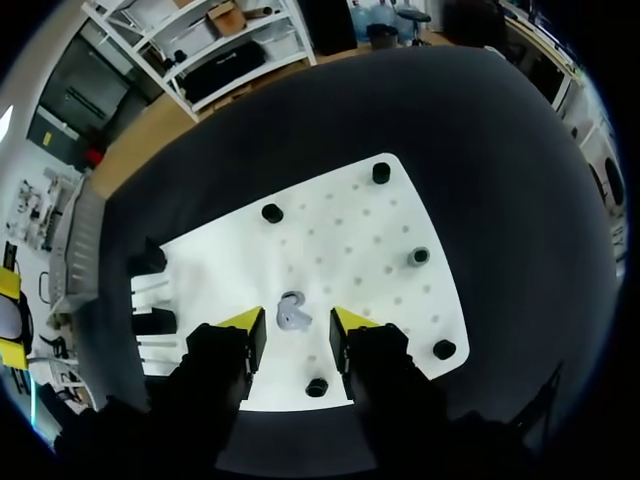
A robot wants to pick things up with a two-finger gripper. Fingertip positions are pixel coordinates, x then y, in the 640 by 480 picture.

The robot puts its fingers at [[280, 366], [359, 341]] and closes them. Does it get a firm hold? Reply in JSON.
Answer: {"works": false, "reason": "misses"}

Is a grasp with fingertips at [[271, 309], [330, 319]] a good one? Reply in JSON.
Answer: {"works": true}

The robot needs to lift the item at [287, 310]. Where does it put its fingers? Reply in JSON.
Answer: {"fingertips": [[272, 317], [327, 296]]}

